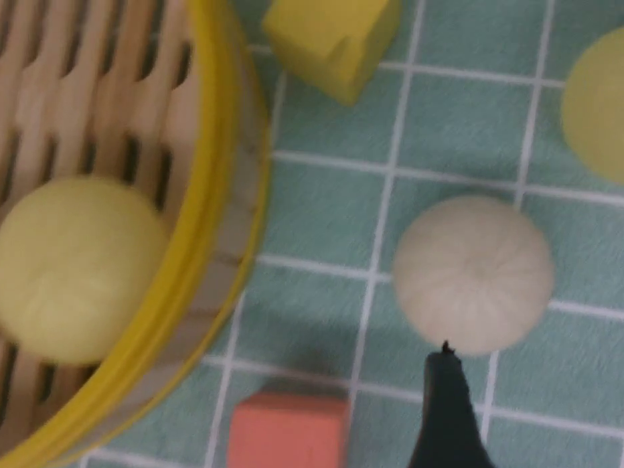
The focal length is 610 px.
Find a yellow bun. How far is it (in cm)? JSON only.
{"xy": [81, 238], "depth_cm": 17.2}
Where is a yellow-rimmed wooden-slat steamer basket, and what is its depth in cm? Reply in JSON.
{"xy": [65, 88], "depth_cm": 21.6}
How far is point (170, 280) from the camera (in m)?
0.164
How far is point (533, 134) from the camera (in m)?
0.222
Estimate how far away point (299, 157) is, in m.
0.232
